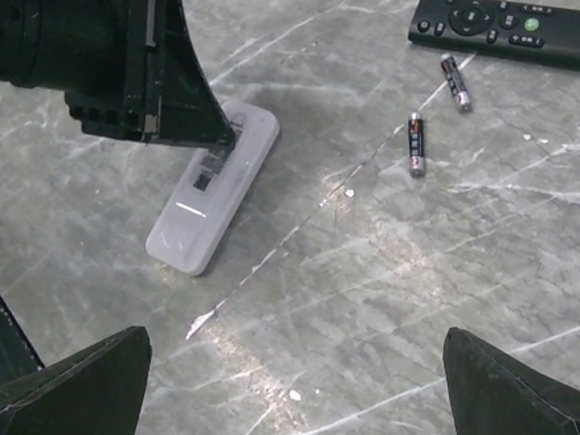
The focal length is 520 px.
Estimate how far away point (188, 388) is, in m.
0.36
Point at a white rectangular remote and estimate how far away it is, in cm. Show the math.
Position in the image: (216, 180)
Opposite edges: (170, 264), (256, 108)
Span in pixels = √((256 - 170)² + (264 - 108)²) = 178 px
Real span ≈ 12.9 cm
Distance from the camera = focal length × real span / span in pixels = 520 × 12.9 / 178 = 37.7 cm
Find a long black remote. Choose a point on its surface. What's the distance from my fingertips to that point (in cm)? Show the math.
Where the fingertips would meet: pixel (294, 341), depth ≈ 14.9 cm
Long black remote: pixel (560, 37), depth ≈ 33.5 cm
Ahead = object depth - fingertip depth = 33.5 - 14.9 = 18.6 cm
Right of the fingertips ≈ 16.6 cm
Down from the fingertips ≈ -17.3 cm
Straight-line distance = √(ahead² + right² + down²) = √(18.6² + 16.6² + (-17.3)²) = 30.3 cm
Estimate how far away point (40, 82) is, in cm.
25.9
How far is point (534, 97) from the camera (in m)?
0.34
